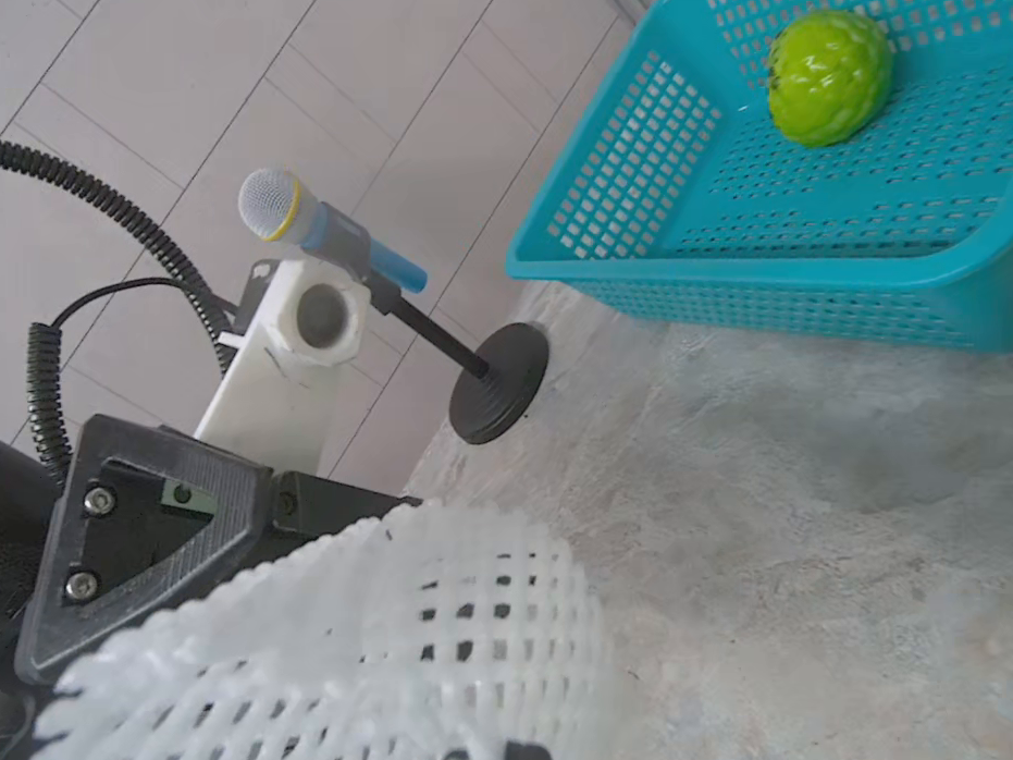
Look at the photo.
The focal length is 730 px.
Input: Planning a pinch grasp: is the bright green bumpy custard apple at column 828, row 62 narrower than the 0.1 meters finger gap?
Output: yes
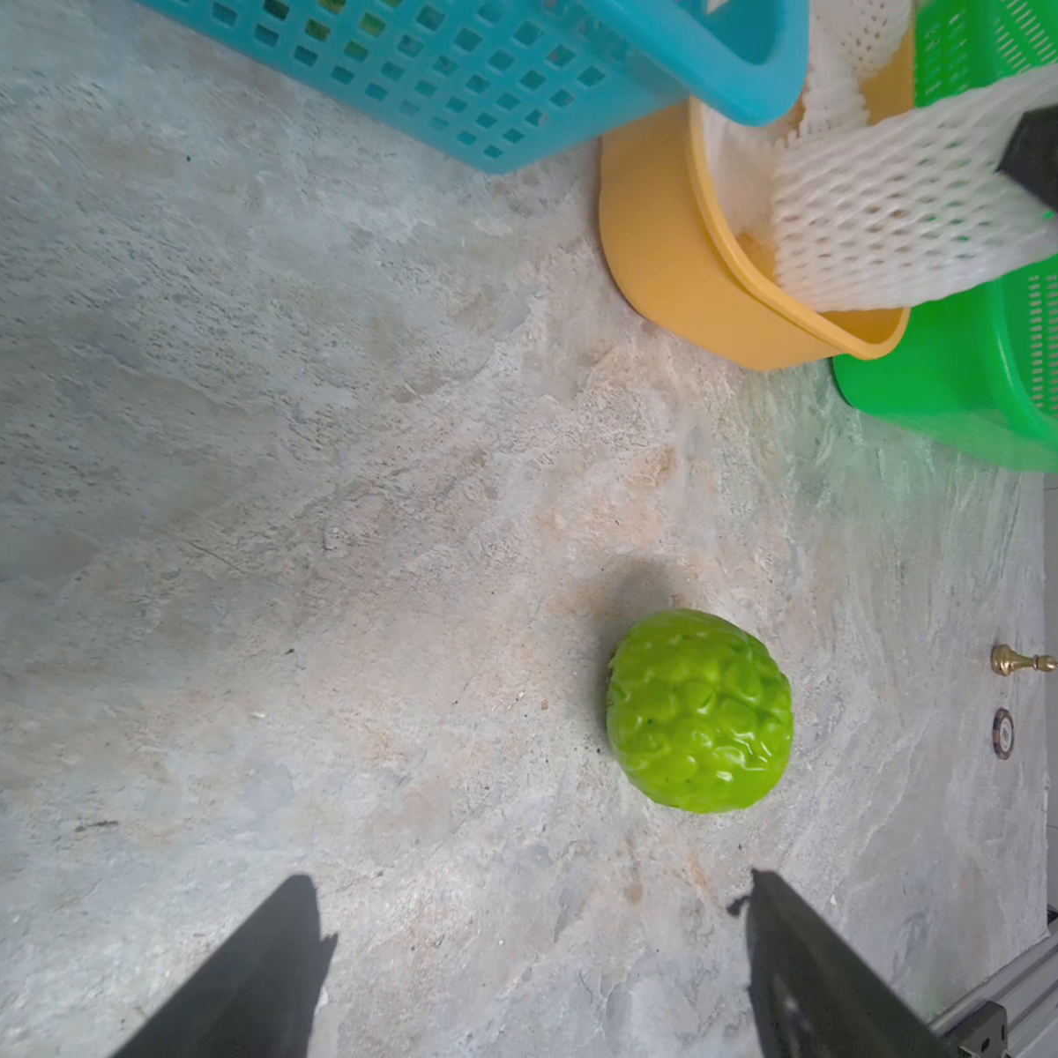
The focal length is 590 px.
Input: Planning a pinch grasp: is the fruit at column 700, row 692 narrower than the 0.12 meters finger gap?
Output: yes
